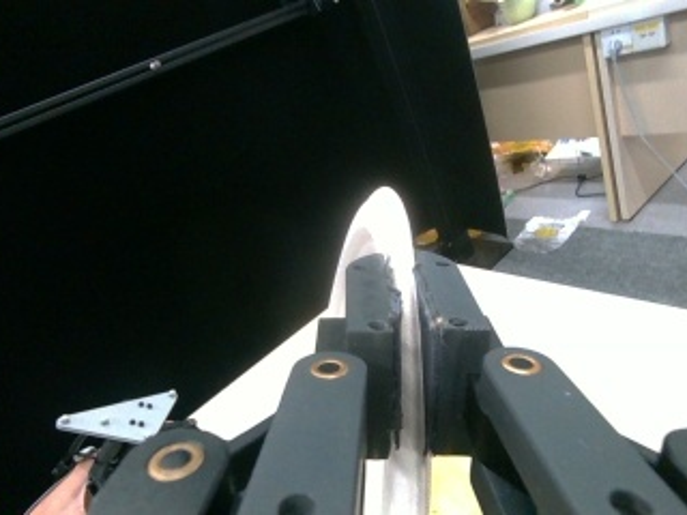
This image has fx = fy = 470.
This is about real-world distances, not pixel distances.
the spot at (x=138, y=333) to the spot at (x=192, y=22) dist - 0.81 meters
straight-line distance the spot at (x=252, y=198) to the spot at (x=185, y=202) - 0.19 meters
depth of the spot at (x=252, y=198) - 1.34 meters
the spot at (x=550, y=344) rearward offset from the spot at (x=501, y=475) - 0.38 meters
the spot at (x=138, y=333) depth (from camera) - 1.22 meters
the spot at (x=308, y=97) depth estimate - 1.38 meters
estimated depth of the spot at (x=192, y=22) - 1.18 meters
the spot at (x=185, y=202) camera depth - 1.24 meters
